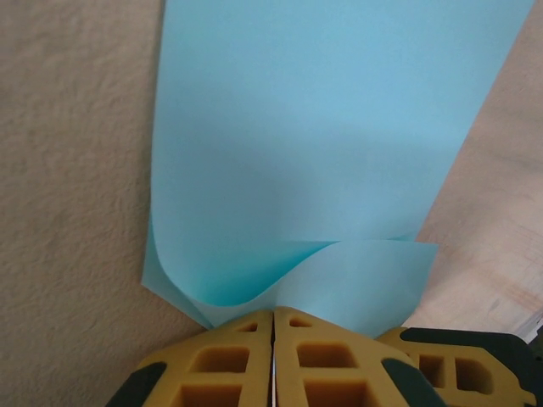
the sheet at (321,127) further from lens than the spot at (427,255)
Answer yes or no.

No

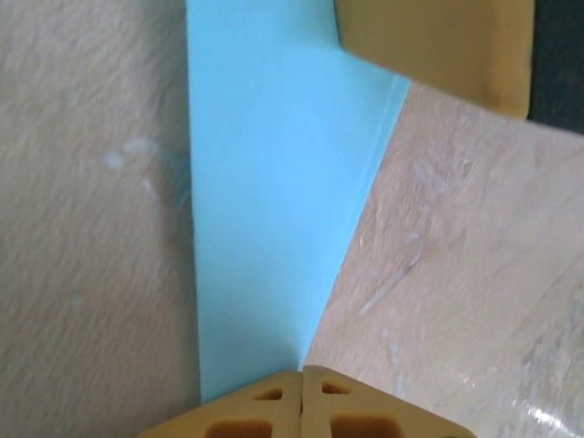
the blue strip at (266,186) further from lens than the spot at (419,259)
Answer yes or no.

No

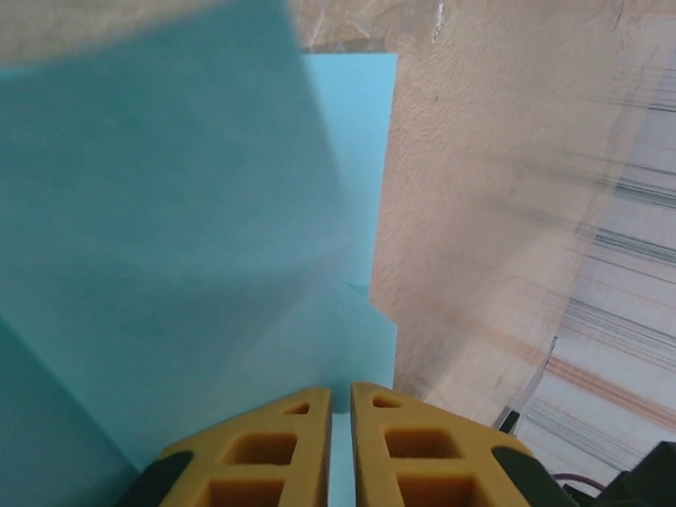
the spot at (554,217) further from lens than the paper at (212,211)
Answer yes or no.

Yes

